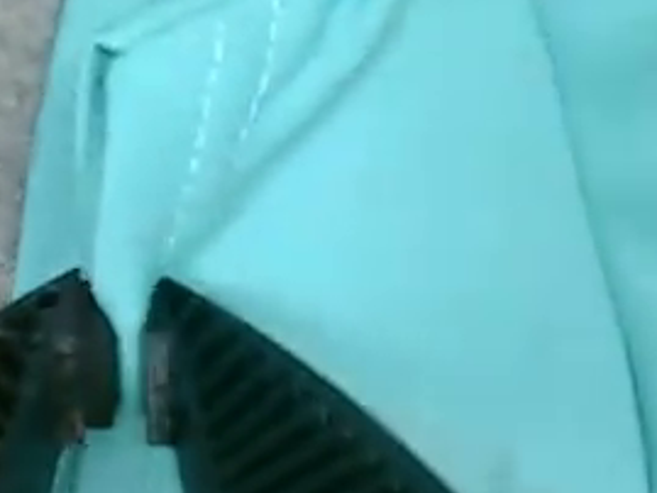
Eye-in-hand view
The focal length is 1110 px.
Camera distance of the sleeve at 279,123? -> ~0.131 m
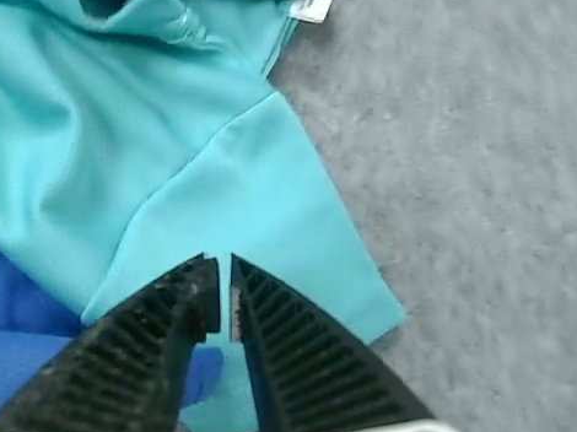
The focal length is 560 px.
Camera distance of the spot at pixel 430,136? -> ~0.256 m
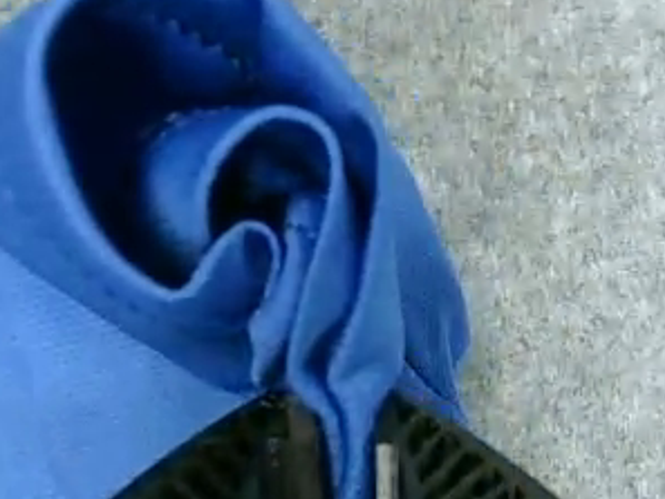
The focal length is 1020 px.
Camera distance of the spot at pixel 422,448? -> ~0.118 m
